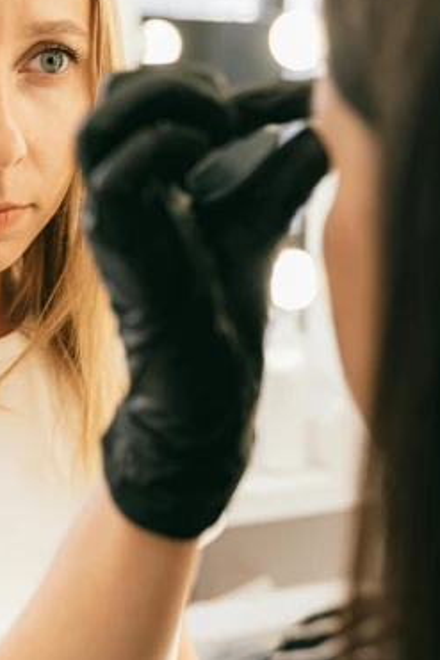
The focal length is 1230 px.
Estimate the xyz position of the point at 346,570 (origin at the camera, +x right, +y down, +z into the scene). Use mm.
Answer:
(41, 79, 409)

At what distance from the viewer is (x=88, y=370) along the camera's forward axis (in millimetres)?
912

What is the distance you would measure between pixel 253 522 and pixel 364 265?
1258 mm

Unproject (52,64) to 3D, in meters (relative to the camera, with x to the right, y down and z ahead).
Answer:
(-0.11, -0.18, 0.82)

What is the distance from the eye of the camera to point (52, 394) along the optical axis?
0.90m

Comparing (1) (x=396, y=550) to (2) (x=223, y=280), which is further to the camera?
(2) (x=223, y=280)

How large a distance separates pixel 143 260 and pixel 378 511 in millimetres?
138

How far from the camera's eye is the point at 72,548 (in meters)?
0.51

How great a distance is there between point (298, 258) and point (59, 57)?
956mm

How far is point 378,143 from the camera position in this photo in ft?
1.31

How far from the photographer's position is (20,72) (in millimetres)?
800

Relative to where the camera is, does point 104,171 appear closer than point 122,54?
Yes

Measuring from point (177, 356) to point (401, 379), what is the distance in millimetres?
126

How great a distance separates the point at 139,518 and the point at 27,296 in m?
0.48

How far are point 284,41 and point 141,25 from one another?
30 centimetres

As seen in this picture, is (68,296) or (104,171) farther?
(68,296)

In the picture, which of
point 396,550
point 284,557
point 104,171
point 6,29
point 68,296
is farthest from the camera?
point 284,557

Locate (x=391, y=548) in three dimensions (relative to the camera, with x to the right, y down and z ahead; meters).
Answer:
(0.05, 0.07, 0.38)

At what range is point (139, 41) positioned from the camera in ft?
6.13

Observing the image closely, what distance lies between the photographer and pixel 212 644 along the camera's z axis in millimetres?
1389

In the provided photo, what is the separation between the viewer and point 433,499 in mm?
368

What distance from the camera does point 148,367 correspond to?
1.58 ft

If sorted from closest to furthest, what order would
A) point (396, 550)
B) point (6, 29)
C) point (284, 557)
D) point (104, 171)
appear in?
point (396, 550) → point (104, 171) → point (6, 29) → point (284, 557)
